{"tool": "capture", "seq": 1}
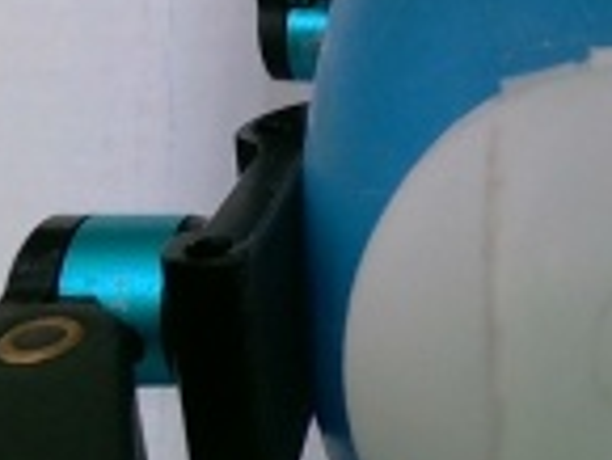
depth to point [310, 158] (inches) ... 3.5
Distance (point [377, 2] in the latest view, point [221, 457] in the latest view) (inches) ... 1.7
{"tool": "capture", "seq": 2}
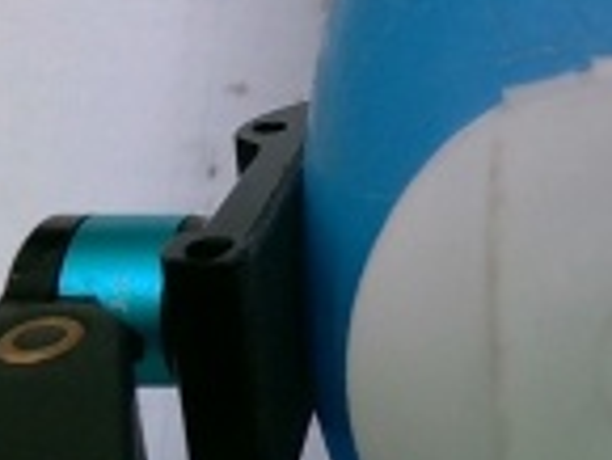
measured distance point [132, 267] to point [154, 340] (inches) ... 0.3
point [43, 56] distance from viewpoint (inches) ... 14.2
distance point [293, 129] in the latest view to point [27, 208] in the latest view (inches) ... 11.0
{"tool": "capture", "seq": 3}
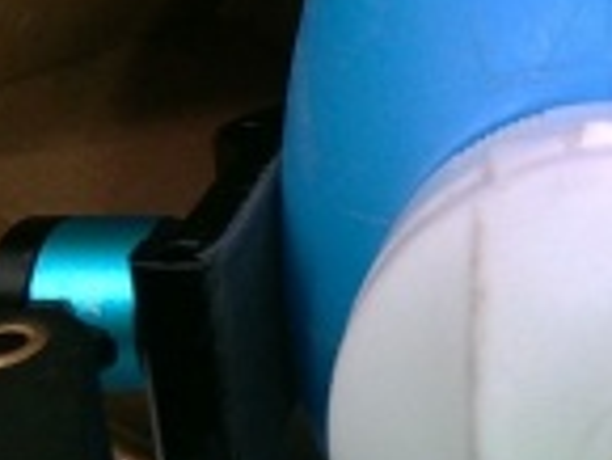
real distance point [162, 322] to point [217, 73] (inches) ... 5.7
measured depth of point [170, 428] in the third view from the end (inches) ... 13.2
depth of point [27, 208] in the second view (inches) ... 14.6
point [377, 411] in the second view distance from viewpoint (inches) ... 2.5
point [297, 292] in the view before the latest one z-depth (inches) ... 3.6
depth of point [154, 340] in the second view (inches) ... 3.4
